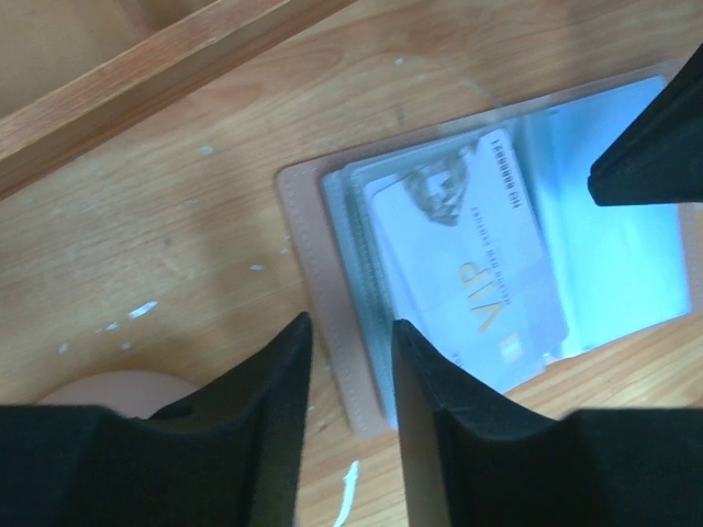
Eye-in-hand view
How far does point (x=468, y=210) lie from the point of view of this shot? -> Roughly 15.6 centimeters
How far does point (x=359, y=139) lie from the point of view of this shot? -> Roughly 15.9 centimeters
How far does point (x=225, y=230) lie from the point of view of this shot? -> Roughly 15.3 centimeters
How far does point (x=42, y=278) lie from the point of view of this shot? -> Roughly 14.2 centimeters
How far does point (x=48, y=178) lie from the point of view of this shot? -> Roughly 13.7 centimeters
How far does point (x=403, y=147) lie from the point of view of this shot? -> Roughly 16.2 centimeters
